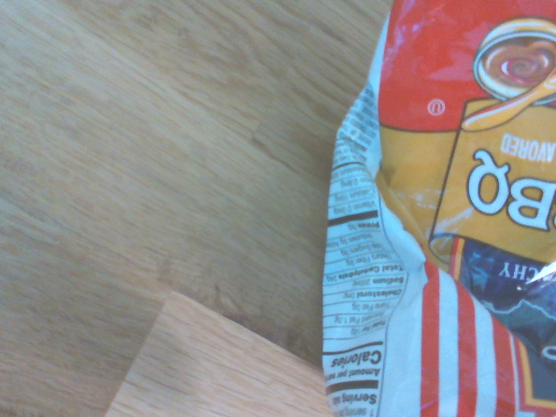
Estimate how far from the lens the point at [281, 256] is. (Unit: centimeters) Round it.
Looks like 18 centimeters.
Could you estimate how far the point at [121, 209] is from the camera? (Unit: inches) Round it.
About 6 inches.
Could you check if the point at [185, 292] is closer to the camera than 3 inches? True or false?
false
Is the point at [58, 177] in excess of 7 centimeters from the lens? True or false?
true
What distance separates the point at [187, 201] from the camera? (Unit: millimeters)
About 164 millimeters.
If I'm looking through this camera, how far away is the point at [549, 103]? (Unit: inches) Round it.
6 inches or so.
